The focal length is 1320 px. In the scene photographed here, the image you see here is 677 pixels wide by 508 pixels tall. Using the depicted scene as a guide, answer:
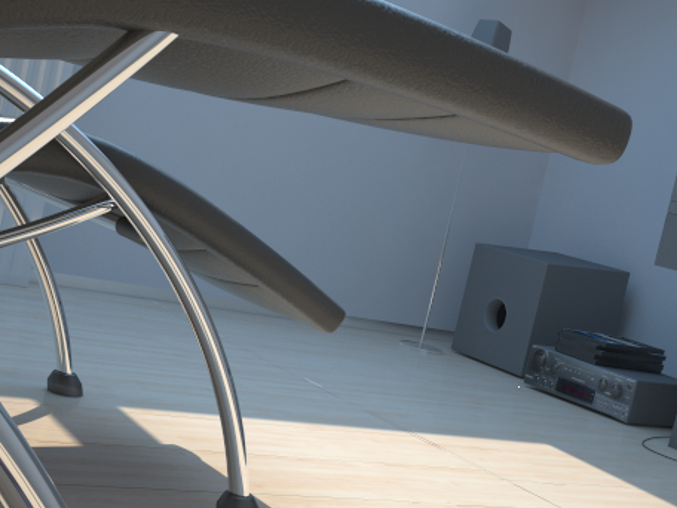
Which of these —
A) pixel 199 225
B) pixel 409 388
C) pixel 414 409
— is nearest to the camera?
pixel 199 225

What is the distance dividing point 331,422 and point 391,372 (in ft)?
3.22

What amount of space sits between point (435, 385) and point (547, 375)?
19.9 inches

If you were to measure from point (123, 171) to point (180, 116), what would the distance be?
8.05 feet

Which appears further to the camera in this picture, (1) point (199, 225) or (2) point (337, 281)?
(2) point (337, 281)

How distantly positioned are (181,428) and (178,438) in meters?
0.09

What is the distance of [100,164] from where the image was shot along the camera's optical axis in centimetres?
184

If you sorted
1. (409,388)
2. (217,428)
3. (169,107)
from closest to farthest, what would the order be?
(217,428) < (409,388) < (169,107)

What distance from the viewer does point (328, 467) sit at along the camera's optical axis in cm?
258

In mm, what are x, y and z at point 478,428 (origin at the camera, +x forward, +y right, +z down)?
(3365, 361, 449)

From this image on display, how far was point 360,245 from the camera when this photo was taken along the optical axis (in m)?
4.80

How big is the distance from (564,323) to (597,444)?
106 centimetres

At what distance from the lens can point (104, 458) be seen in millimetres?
2274

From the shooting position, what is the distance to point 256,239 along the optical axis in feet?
6.82

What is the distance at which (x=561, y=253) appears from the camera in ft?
16.6

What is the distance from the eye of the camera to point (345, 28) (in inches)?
37.0

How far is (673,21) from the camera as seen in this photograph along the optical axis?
4.78 meters

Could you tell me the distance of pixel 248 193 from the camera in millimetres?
4520

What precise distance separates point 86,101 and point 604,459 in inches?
105

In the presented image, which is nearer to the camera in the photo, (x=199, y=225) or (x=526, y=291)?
(x=199, y=225)

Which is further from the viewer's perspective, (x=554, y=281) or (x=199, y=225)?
(x=554, y=281)

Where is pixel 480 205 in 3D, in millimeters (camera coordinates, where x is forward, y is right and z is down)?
(5069, 547, -185)

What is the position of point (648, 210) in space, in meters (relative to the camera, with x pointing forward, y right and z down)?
(4.74, 1.12, -0.16)
